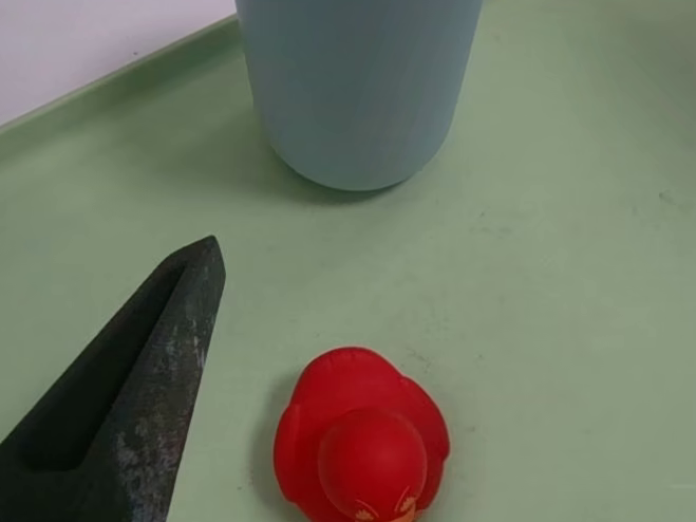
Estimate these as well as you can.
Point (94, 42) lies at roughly 10.9 in from the camera.
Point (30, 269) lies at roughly 8.9 in from the camera.
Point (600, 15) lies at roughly 11.4 in from the camera.
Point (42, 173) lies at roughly 9.6 in from the camera.
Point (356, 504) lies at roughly 6.1 in from the camera.
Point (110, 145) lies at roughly 9.9 in from the camera.
